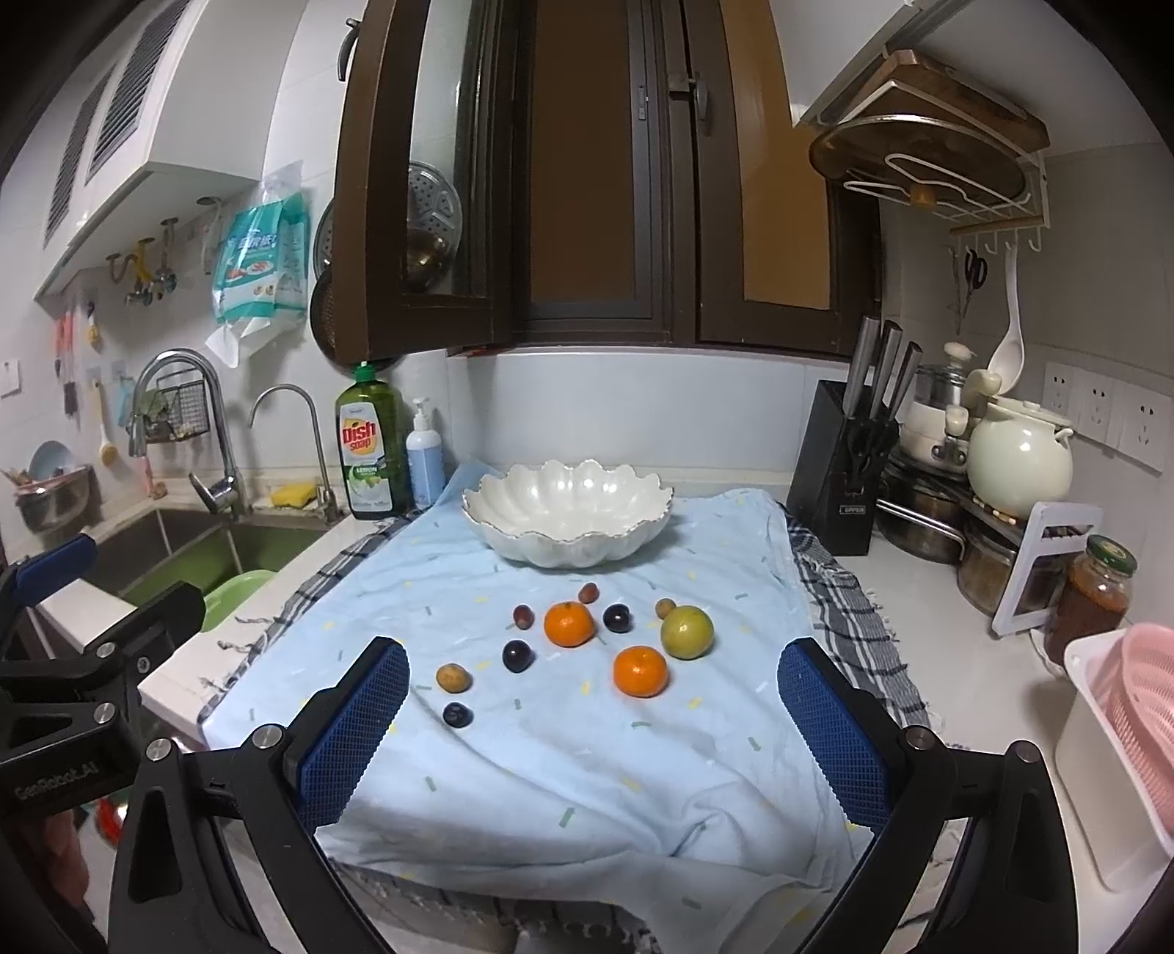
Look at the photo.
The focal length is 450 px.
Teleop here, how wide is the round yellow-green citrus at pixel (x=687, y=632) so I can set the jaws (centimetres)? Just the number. 4.8
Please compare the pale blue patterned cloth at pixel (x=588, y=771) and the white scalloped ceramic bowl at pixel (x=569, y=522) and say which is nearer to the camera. pale blue patterned cloth
